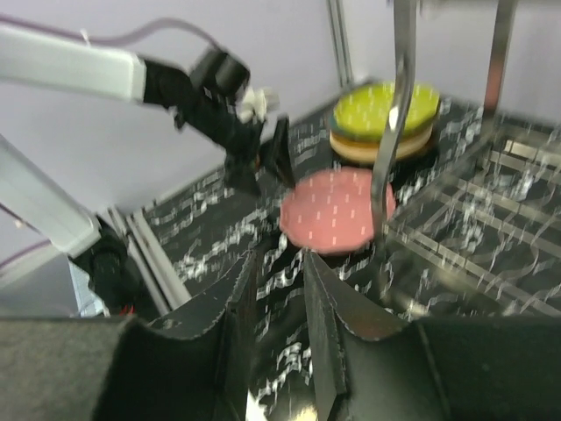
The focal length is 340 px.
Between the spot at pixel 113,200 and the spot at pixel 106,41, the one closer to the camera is the spot at pixel 106,41.
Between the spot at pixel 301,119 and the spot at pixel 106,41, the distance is 0.462 m.
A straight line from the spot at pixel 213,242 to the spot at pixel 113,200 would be 0.335 m long.
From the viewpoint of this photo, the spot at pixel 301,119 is 0.888 m away.
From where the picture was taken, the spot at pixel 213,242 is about 0.637 m away.
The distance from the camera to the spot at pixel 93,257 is 0.489 m.
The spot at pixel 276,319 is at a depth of 0.488 m.
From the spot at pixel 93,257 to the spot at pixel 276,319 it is 0.277 m.
